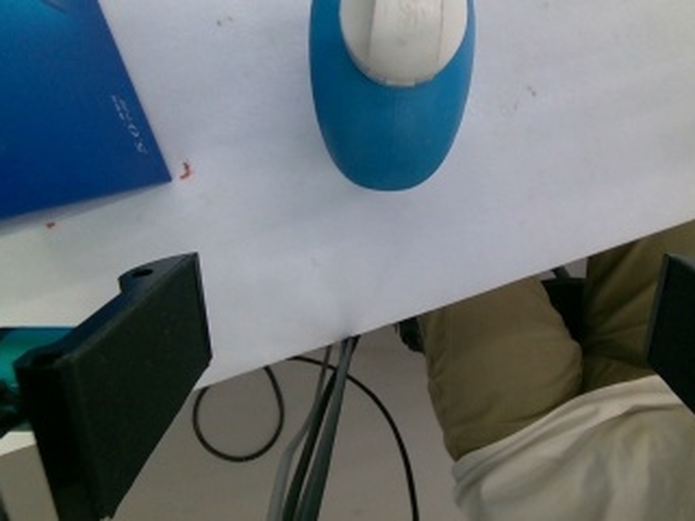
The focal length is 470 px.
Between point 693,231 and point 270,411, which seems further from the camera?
point 270,411

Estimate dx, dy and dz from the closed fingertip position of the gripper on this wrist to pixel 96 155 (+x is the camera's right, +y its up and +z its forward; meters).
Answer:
(-0.137, 0.058, 0.121)

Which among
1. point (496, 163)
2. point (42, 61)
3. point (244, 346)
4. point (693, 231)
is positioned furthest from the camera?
point (693, 231)

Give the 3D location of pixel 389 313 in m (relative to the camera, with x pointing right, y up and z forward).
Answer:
(0.031, -0.038, 0.336)

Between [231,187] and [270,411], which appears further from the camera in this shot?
[270,411]

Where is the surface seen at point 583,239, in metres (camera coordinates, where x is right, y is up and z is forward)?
(0.168, 0.015, 0.323)

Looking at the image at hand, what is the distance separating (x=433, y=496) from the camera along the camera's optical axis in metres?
1.189

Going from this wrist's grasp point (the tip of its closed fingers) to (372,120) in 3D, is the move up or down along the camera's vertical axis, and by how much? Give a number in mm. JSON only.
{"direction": "up", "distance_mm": 49}

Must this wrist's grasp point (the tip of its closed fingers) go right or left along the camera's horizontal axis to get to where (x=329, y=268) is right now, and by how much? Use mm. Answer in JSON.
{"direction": "left", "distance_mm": 31}

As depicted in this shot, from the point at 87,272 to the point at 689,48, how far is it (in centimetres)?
42.8

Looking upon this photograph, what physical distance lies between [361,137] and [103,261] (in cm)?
25.1

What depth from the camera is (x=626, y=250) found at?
47.5cm

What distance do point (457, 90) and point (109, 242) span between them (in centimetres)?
26.9

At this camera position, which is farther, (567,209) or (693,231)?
(693,231)

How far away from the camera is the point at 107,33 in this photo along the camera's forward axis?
11.18 inches

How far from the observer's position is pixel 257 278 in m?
0.330

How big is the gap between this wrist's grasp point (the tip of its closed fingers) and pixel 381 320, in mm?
228

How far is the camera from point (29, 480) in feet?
3.684

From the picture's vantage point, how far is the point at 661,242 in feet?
1.485

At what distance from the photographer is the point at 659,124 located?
304 mm

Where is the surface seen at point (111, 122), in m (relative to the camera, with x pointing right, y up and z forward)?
(-0.123, 0.072, 0.256)

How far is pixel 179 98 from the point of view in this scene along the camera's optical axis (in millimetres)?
302

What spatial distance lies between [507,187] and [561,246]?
2.34 inches

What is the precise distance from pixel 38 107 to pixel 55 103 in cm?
1.3

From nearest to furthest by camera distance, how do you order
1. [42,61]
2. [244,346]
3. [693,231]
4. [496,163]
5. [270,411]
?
[42,61] → [496,163] → [244,346] → [693,231] → [270,411]

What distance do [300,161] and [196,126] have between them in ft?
0.224

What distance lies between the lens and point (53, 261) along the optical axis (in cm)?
32.8
